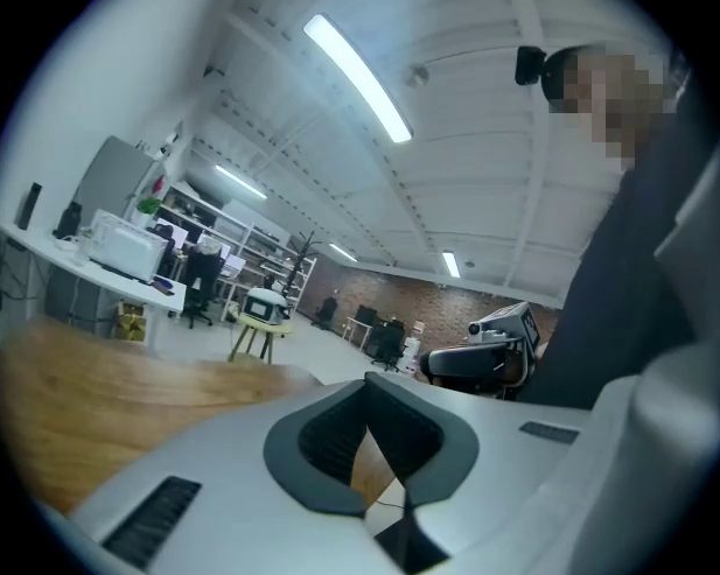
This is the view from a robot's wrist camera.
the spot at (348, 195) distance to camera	3.0 m
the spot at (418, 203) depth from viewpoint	2.6 m
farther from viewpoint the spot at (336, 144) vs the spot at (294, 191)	the spot at (294, 191)
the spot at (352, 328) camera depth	5.4 m
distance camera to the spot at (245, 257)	3.5 m
